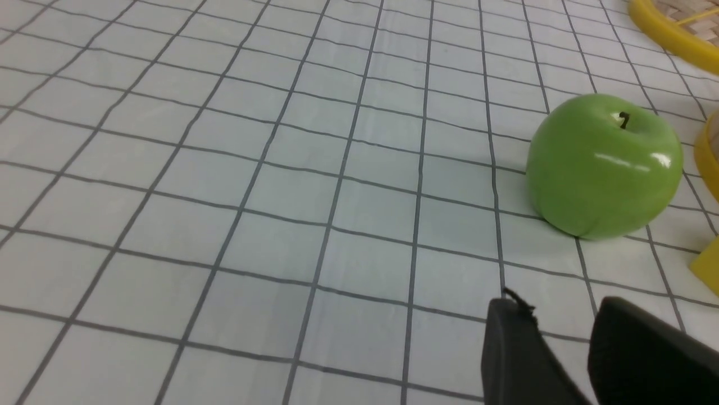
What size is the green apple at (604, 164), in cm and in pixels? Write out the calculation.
Real size ≈ 7.7 cm
Opposite edges: (570, 233), (634, 104)
Size in pixels = √((634 − 570)² + (233 − 104)²) = 144 px
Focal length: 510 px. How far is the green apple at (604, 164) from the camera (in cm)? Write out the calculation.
Depth = focal length × real size ÷ size in pixels = 510 × 7.7 ÷ 144 = 27.3 cm
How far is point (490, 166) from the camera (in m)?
0.331
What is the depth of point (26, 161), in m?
0.263
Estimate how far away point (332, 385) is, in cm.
20.9
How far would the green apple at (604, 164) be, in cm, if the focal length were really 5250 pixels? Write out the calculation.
Depth = focal length × real size ÷ size in pixels = 5250 × 7.7 ÷ 144 = 280.7 cm
